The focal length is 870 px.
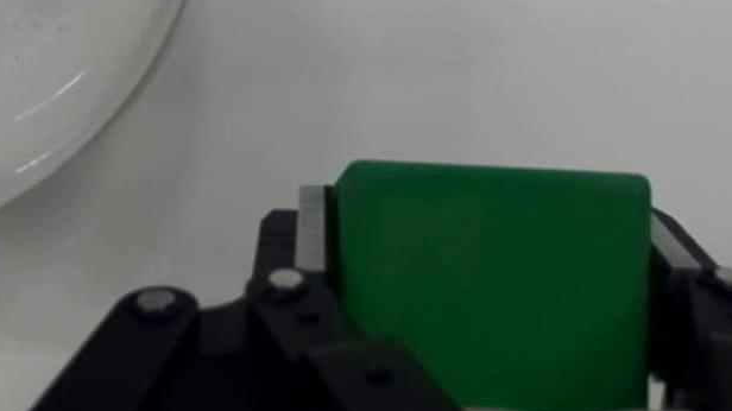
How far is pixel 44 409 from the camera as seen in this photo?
96 mm

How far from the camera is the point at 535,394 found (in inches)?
5.70

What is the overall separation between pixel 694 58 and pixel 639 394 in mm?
148

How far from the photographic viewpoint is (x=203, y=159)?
0.249 metres

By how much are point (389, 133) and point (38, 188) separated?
0.102m

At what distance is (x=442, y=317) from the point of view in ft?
0.479

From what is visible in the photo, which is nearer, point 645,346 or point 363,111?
point 645,346

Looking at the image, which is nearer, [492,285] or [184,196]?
[492,285]

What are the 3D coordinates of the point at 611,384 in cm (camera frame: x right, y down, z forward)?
(3.9, 2.8, 14.3)

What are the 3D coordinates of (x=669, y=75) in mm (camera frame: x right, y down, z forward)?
(88, -38, 259)

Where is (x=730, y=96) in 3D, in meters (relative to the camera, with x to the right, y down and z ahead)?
(0.106, -0.032, 0.261)

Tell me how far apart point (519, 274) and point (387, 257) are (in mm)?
22

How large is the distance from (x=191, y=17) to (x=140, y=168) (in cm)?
4.6

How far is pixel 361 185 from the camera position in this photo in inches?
5.87

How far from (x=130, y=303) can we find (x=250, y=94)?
140 mm

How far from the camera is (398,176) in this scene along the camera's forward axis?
0.150 metres

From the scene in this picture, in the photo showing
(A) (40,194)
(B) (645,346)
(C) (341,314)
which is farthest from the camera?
(A) (40,194)

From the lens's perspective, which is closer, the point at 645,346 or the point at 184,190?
the point at 645,346

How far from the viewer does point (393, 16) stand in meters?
0.251

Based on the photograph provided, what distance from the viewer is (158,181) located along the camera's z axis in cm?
24.8

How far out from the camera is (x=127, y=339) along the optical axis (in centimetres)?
10.9

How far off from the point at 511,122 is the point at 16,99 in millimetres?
140

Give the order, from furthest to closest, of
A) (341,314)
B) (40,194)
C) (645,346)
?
1. (40,194)
2. (645,346)
3. (341,314)
